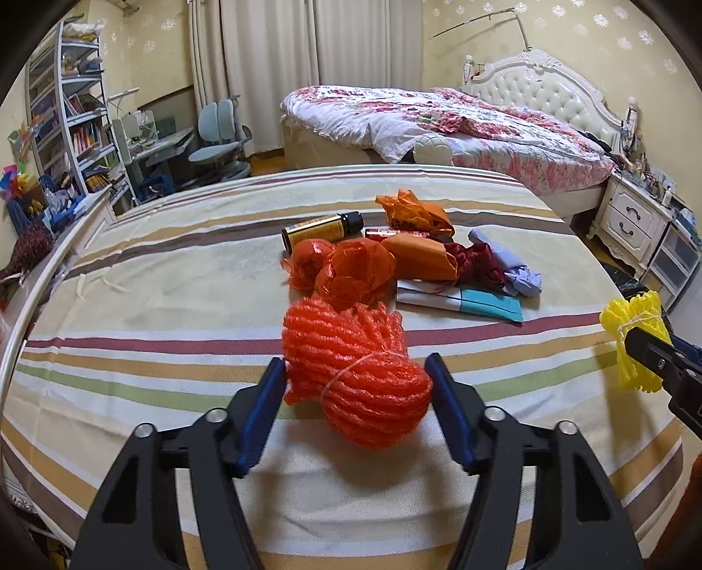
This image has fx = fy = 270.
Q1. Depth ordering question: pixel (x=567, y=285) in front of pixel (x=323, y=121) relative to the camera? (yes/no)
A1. yes

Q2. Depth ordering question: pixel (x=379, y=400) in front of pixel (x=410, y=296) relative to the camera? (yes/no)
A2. yes

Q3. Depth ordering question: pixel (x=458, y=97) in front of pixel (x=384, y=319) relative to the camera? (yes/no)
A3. no

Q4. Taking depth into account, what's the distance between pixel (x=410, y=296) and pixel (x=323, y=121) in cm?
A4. 105.1 cm

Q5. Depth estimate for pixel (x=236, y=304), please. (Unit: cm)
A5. 18.9 cm

